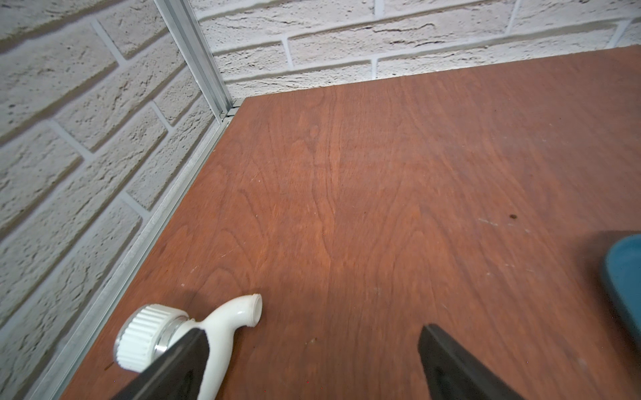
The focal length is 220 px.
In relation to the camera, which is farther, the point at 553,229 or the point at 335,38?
the point at 335,38

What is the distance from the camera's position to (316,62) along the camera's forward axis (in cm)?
41.9

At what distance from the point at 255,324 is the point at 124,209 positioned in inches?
9.50

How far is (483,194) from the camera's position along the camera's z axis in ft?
0.740

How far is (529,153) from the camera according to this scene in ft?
0.816

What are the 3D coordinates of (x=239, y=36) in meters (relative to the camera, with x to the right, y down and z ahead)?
(-0.140, -0.281, 0.404)

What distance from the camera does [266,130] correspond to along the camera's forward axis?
1.237 feet

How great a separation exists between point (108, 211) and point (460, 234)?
1.276 ft

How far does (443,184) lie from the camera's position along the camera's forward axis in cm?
24.1

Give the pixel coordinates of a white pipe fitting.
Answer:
(215, 328)

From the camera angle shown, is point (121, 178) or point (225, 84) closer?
point (121, 178)

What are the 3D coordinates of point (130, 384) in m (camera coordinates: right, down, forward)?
(-0.052, 0.047, 0.062)

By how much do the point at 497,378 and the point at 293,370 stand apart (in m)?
0.142

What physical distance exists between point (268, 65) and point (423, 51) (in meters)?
0.282

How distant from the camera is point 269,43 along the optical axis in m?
0.405

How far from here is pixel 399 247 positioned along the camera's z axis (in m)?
0.208

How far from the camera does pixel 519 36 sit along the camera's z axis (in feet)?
1.181

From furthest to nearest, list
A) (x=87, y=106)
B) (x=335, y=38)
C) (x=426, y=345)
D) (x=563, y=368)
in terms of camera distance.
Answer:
(x=335, y=38) > (x=87, y=106) > (x=563, y=368) > (x=426, y=345)
